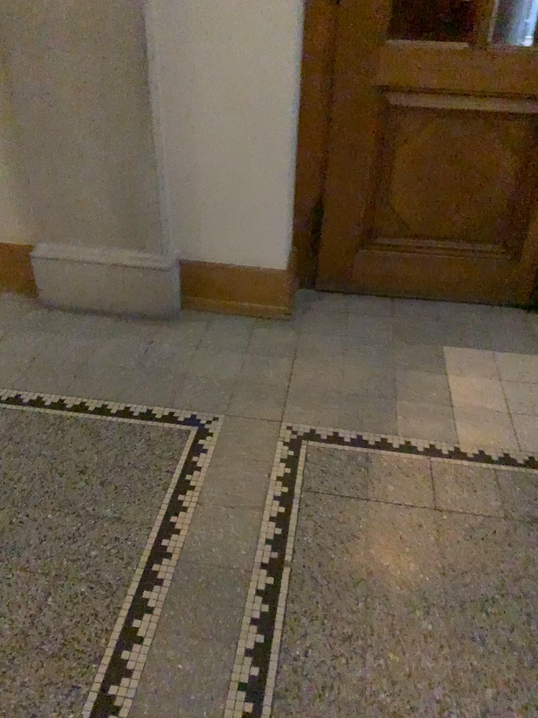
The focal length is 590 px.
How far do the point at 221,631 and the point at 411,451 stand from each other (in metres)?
0.87

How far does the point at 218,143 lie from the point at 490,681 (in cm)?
195

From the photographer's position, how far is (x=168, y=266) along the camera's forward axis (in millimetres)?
2480

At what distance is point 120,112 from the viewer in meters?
2.17

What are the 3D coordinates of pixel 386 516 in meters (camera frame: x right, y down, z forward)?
(0.35, 0.48, 1.74)

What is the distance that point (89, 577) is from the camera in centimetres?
154

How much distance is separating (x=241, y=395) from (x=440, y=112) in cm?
137

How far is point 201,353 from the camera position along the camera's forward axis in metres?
2.42

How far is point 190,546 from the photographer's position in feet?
5.38

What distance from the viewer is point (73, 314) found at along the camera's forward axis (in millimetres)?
2637

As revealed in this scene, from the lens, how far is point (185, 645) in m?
1.40

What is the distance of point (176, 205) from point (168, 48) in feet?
1.92

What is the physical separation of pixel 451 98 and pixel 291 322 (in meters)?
1.10

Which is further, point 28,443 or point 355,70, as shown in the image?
point 355,70

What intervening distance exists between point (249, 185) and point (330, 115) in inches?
17.4

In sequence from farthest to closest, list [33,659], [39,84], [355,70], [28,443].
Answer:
[355,70] → [39,84] → [28,443] → [33,659]

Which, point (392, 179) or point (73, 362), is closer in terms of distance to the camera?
point (73, 362)

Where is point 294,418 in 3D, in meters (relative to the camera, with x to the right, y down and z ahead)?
(0.09, 0.24, 2.10)

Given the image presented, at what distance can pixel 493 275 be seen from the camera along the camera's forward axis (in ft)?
8.84

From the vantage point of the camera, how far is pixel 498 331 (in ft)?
8.56

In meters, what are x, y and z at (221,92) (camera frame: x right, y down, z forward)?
(-0.17, -0.95, 2.19)

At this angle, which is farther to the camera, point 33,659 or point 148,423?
point 148,423

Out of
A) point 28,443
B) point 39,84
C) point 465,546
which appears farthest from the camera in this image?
point 39,84
